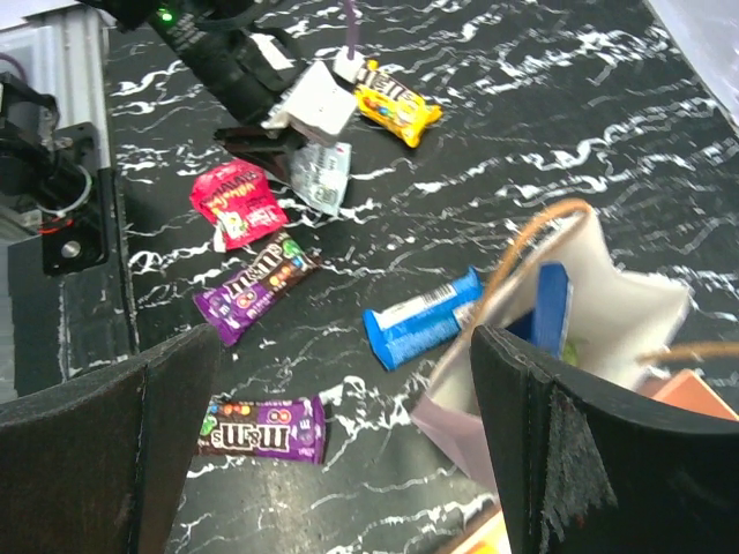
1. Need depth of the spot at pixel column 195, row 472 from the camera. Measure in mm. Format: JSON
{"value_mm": 420}
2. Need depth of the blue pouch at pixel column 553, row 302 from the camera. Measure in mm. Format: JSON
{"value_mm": 277}
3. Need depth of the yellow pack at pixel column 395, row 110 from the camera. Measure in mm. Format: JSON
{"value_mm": 518}
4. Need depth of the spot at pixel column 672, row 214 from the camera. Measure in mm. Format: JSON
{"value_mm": 482}
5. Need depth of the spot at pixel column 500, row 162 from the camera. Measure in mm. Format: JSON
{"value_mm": 516}
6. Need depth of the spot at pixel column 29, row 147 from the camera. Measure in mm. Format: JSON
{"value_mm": 415}
